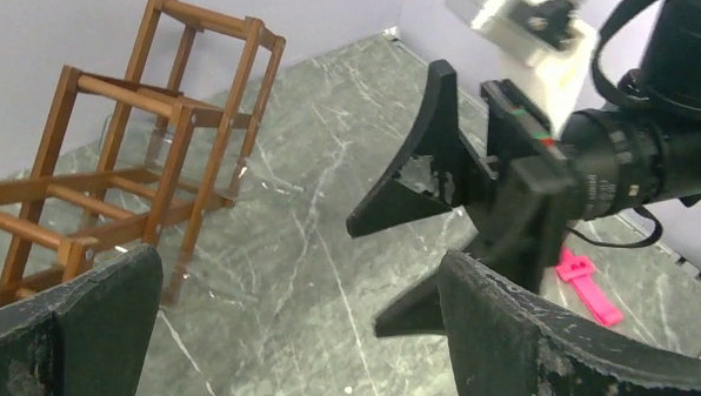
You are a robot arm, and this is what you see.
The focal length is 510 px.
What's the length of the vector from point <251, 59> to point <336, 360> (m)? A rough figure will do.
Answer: Around 0.34 m.
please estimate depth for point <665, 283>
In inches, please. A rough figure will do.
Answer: Around 28 in.
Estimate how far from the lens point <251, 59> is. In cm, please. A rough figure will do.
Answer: Around 54 cm.
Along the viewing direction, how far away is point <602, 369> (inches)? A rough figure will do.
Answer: Around 3 in.
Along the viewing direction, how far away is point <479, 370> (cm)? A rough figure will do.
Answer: Around 11 cm.
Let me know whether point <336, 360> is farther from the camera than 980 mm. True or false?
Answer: False.
